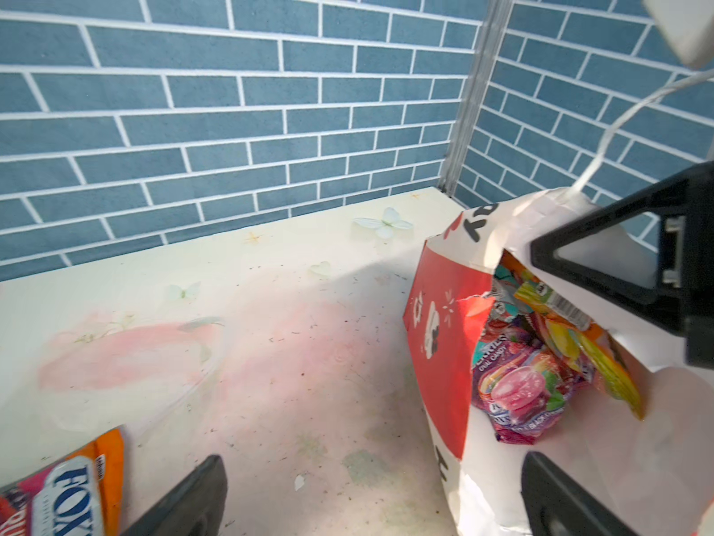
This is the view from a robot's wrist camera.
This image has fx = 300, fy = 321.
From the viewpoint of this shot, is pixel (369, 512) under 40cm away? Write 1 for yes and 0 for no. 1
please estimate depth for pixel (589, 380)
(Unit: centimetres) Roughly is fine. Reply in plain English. The distance from the camera to pixel (589, 380) is 25cm.
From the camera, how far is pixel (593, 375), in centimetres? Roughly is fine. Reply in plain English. Looking through the camera, pixel (593, 375) is about 24cm away.
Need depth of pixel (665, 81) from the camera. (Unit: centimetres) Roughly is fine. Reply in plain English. From where the picture was taken, pixel (665, 81) is about 43cm away.
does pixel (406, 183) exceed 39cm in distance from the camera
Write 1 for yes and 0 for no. 1
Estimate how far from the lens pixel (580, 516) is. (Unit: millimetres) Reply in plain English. The range from the camera to pixel (580, 516) is 60mm.
